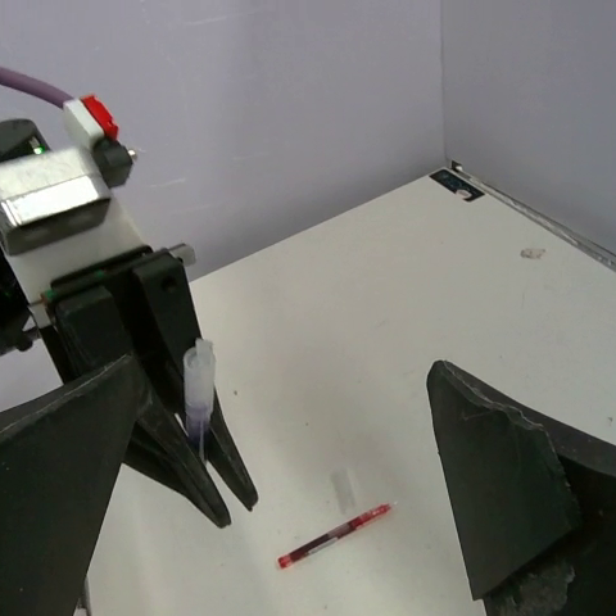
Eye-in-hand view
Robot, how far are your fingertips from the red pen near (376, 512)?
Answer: Approx. 37.6 cm.
